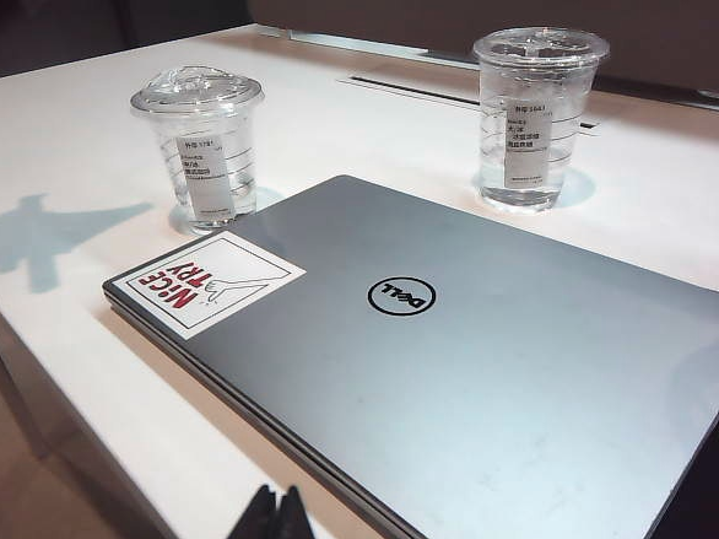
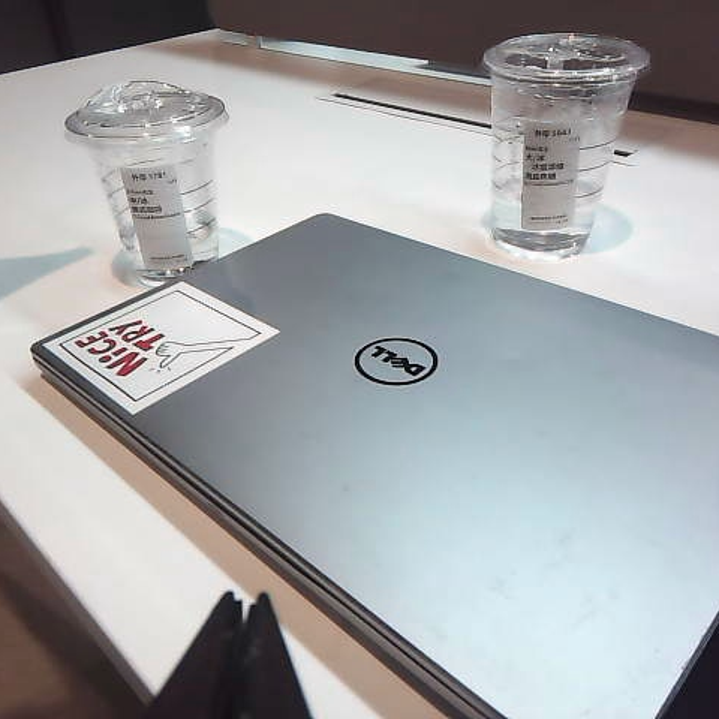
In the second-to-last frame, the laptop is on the right.
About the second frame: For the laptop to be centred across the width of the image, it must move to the left.
